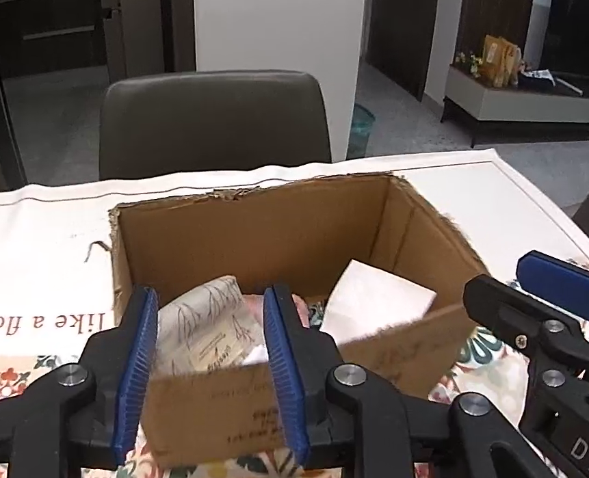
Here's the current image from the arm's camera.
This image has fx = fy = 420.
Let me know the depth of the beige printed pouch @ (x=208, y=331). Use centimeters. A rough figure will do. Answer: Close to 27 cm.
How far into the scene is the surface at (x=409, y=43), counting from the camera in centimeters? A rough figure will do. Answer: The surface at (x=409, y=43) sits about 284 cm away.
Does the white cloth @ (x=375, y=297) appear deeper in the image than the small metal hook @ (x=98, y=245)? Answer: No.
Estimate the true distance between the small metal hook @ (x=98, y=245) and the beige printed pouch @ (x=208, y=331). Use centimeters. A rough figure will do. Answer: I'd say 26 cm.
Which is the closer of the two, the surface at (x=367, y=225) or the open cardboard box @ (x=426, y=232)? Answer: Going with the open cardboard box @ (x=426, y=232).
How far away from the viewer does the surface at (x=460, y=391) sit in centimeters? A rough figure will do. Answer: Approximately 36 cm.
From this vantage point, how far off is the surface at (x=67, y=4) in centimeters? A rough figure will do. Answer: It's about 241 cm away.
